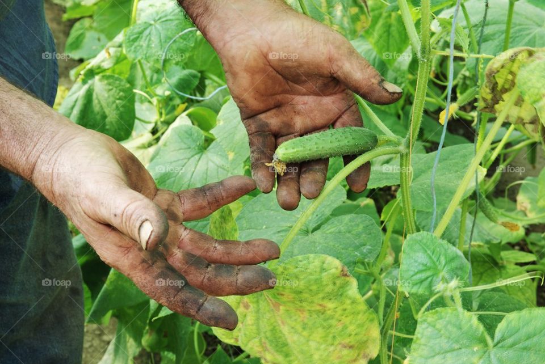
<question>The large green leaf at pixel <423, 174> is how far from the camera?
(a) 17 inches
(b) 36 inches</question>
<answer>(b)</answer>
<question>how long is the small green cucumber at pixel <323, 145>
(a) 3 inches
(b) 7 inches</question>
<answer>(a)</answer>
<question>How far does the small green cucumber at pixel <323, 145> lie from the point of view of this shot?
(a) 19 inches
(b) 12 inches
(c) 8 inches
(d) 29 inches</question>
<answer>(d)</answer>
